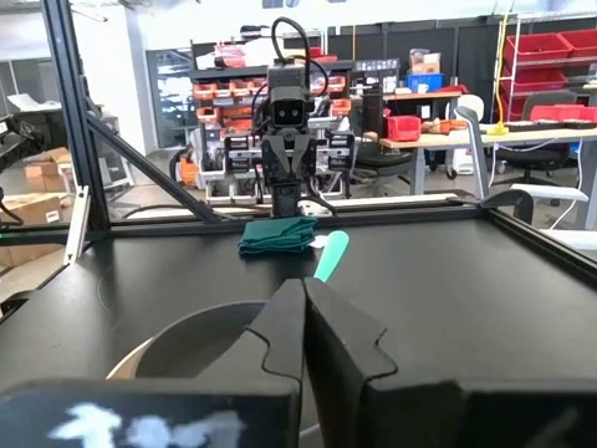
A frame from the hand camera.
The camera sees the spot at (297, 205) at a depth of 741mm.
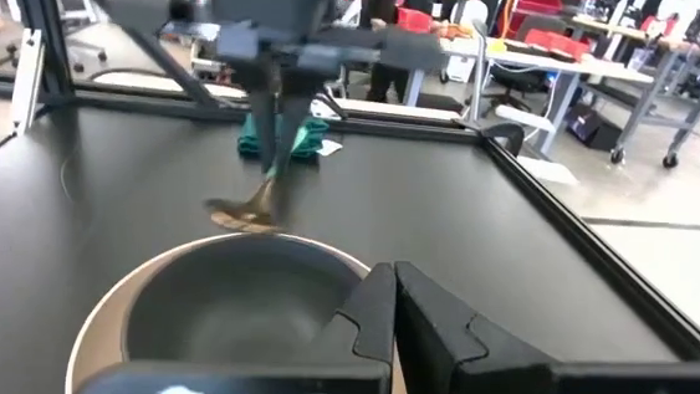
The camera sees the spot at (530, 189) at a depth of 624mm.
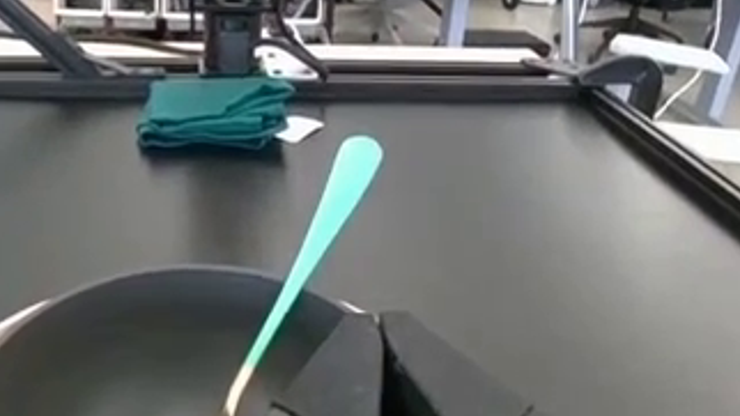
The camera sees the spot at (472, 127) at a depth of 692mm.
